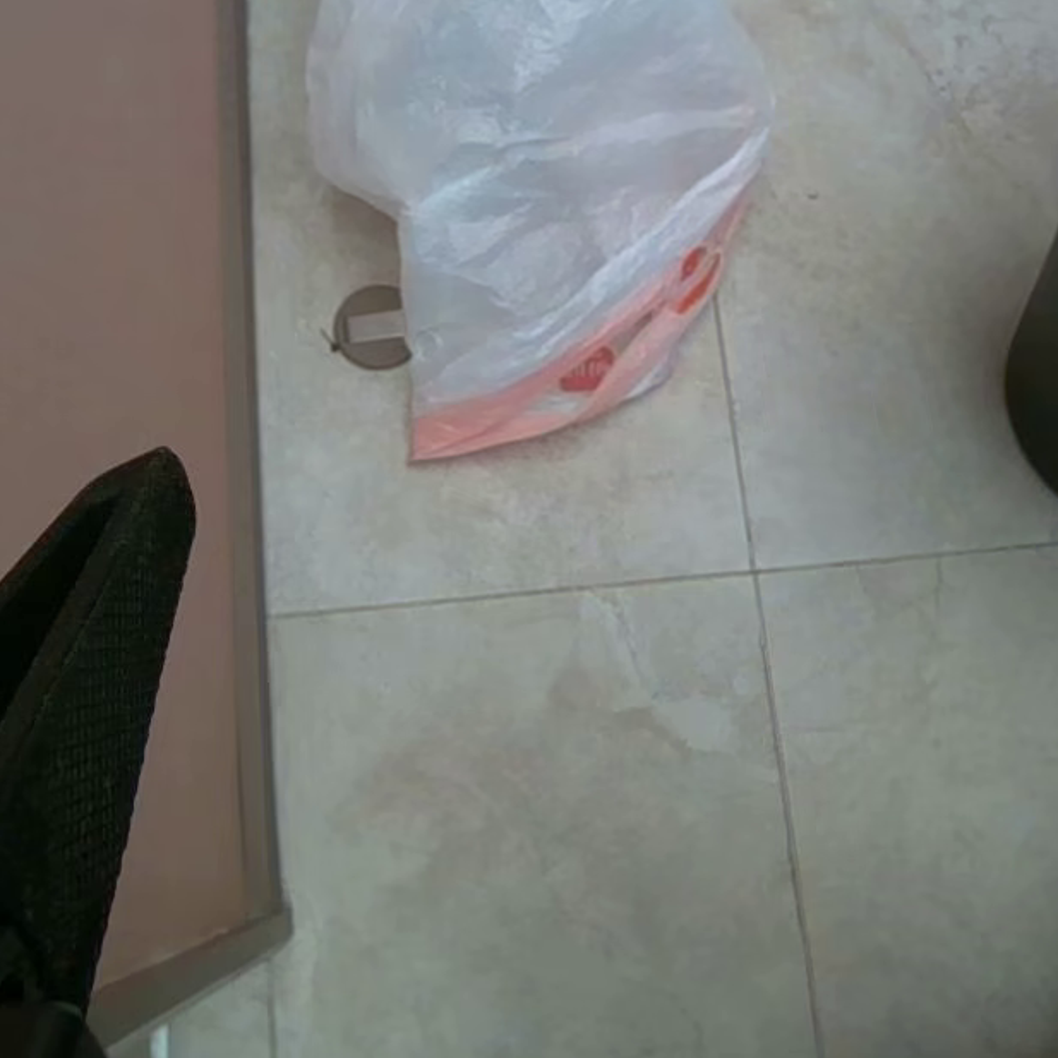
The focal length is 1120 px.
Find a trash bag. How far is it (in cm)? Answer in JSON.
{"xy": [537, 95], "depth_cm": 62.0}
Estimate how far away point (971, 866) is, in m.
0.644
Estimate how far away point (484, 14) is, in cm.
59.9
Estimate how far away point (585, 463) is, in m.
0.699
